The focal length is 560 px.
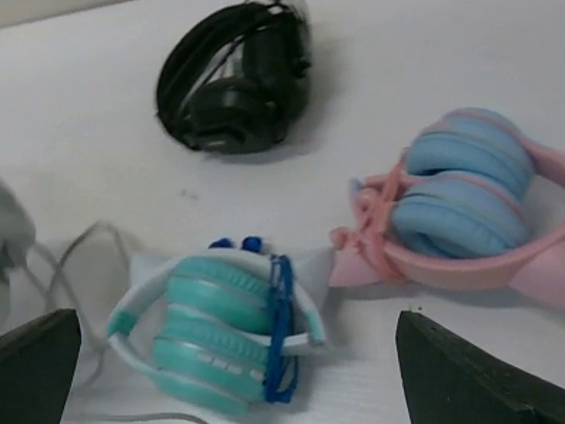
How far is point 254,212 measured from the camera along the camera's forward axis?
50.3 cm

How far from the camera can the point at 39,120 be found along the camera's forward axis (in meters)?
0.685

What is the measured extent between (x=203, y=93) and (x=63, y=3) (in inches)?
15.90

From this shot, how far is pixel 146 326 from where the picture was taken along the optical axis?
0.475m

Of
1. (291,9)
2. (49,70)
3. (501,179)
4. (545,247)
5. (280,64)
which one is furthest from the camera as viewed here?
(49,70)

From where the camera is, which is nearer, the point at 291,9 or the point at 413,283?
the point at 413,283

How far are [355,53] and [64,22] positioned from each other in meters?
0.448

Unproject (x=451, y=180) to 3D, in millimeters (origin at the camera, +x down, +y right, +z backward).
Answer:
(-20, 109, -371)

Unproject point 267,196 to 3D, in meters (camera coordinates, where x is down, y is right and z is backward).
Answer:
(-0.013, -0.014, -0.507)

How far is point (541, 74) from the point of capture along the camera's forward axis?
480 millimetres

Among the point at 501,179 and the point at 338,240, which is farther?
the point at 338,240

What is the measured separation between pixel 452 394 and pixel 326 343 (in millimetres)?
285

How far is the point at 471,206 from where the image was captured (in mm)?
354

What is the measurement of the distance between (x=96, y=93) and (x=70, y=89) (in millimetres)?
49

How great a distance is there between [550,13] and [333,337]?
0.343 m

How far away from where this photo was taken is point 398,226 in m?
0.387

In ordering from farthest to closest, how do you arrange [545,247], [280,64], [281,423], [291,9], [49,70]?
1. [49,70]
2. [291,9]
3. [280,64]
4. [281,423]
5. [545,247]

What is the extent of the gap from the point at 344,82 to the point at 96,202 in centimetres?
27.9

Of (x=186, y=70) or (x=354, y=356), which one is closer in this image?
(x=354, y=356)

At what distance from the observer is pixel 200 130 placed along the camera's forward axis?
0.512m

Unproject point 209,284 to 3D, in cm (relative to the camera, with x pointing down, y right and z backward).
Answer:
(5.1, -5.2, -38.8)

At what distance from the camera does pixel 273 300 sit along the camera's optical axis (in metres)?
0.391

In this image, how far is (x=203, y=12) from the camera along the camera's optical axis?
68.2 centimetres
